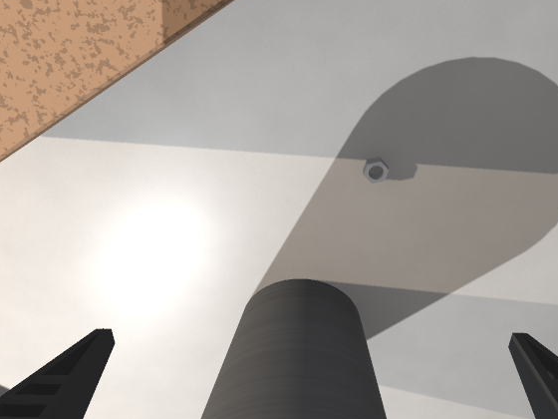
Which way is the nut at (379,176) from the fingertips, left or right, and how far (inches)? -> 1.1 in right, more or less.
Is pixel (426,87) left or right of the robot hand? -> Looks like right.
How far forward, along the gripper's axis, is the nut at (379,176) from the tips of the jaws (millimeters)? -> Looks like 97 mm.
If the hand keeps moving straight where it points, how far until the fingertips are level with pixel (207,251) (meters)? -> About 0.102 m along the axis.
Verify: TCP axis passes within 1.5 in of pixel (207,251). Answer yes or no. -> no
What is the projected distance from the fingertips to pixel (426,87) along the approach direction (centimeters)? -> Still 10.0 cm.
